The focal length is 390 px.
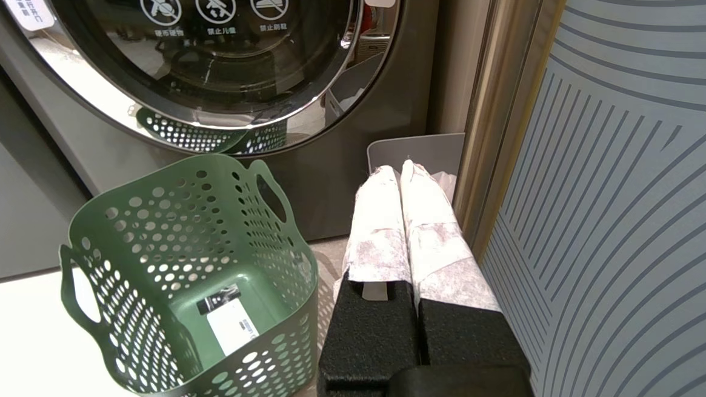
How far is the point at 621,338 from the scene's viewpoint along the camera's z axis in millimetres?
249

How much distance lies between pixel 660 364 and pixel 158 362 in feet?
2.173

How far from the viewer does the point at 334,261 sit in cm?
90.1

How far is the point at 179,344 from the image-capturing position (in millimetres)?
758

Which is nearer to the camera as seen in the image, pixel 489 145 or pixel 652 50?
pixel 652 50

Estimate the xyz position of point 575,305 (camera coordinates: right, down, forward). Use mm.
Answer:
(173, 84, 297)

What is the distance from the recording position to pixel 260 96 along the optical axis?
2.166ft

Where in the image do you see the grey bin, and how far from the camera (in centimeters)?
(413, 150), 74.3 centimeters

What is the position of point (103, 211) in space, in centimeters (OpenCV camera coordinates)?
(-41.0, 2.1, 65.5)

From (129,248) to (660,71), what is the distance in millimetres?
777

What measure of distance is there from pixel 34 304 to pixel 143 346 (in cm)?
45.2

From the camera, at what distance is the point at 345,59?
630 millimetres

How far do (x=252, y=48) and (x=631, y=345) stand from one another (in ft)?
1.932

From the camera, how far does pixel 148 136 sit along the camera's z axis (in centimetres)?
67.1

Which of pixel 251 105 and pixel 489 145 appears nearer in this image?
pixel 489 145

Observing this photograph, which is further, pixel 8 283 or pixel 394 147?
pixel 8 283

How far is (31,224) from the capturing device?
80.7cm

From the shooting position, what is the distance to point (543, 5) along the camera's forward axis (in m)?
0.201
